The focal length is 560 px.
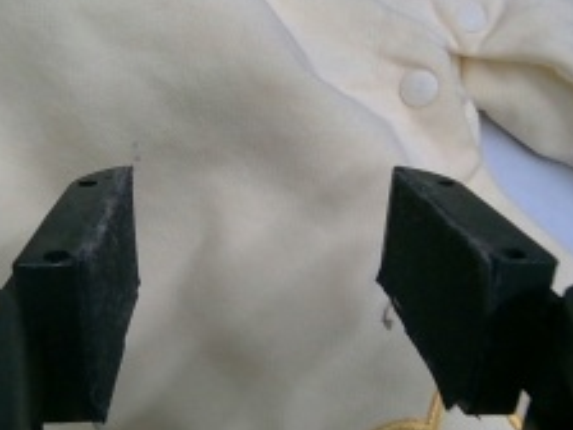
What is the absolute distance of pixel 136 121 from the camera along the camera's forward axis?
0.171 meters

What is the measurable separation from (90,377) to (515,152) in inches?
8.46

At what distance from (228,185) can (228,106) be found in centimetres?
2.5

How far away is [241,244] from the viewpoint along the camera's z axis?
17.2 cm

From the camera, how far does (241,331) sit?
165 mm

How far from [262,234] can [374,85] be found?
80 millimetres

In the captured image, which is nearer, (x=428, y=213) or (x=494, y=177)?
(x=428, y=213)

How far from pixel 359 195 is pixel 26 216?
0.338 ft

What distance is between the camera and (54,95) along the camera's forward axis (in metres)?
0.166

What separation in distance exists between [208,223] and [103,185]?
0.072m

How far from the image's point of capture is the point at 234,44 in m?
0.178

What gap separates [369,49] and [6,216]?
0.474 ft

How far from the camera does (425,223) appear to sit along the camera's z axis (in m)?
0.101

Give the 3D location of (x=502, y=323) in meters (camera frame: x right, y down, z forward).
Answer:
(0.031, 0.016, 0.083)

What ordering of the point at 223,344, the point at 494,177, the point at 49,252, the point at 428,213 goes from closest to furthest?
the point at 49,252
the point at 428,213
the point at 223,344
the point at 494,177

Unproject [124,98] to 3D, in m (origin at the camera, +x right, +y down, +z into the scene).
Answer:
(-0.051, -0.036, 0.171)

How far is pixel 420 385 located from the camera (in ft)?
0.558

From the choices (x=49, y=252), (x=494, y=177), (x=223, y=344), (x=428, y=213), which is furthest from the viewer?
(x=494, y=177)

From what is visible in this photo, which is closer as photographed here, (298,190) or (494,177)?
(298,190)

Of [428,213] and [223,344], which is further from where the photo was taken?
[223,344]

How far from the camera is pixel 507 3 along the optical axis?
244mm

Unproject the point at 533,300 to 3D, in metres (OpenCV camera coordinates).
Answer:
(0.035, 0.012, 0.083)

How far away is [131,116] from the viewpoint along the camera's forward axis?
17.1 centimetres
